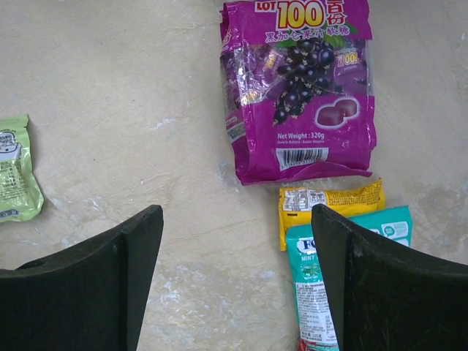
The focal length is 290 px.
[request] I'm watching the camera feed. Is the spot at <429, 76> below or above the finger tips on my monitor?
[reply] above
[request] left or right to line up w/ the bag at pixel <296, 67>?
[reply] right
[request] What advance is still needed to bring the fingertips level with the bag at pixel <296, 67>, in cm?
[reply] 14.0 cm
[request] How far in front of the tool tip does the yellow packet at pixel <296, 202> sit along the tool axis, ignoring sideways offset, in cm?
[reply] 7.6 cm
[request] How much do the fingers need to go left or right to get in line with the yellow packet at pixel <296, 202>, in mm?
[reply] right 57 mm
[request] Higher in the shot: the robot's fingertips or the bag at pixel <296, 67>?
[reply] the bag at pixel <296, 67>
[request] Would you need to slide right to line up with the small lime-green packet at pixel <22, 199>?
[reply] no
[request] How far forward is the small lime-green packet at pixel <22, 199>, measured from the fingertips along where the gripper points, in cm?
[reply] 6.7 cm
